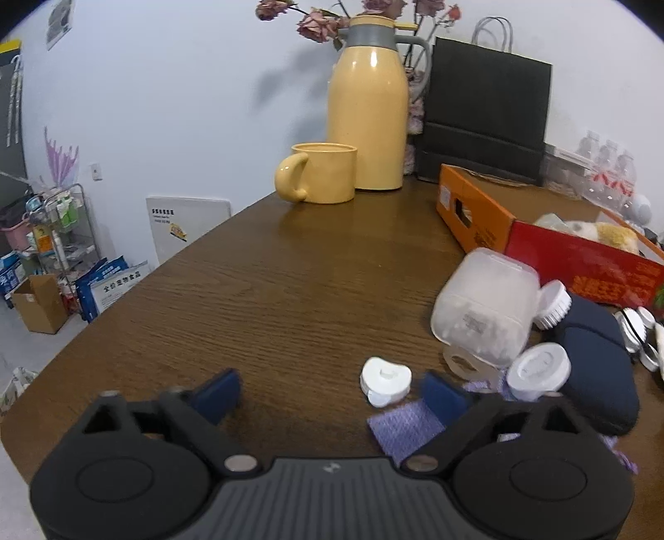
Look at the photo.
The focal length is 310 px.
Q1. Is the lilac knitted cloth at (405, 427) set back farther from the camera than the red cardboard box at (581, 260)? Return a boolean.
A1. false

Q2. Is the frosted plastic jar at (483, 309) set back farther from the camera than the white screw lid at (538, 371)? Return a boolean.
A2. true

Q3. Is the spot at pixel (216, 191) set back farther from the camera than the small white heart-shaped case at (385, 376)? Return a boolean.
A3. true

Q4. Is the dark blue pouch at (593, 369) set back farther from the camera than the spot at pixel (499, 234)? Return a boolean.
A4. false

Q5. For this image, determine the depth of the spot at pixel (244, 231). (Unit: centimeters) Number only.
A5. 33.2

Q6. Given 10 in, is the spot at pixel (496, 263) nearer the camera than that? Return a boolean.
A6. true

